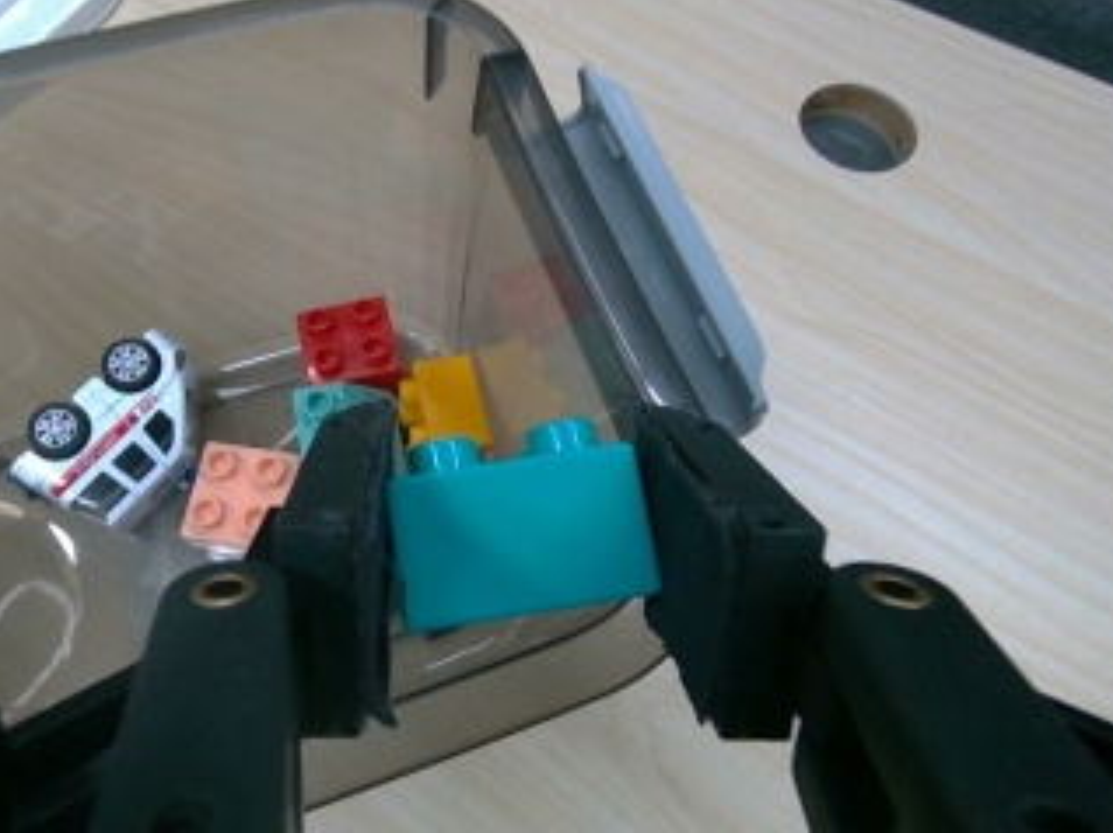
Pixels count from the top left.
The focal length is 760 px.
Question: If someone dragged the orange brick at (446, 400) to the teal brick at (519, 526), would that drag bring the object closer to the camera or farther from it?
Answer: closer

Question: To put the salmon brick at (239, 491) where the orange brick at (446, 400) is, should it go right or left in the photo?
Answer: right

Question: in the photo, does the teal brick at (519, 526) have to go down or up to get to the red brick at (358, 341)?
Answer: up

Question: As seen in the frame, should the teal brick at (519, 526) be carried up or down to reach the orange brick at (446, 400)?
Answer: up

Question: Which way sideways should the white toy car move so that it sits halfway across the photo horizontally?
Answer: right

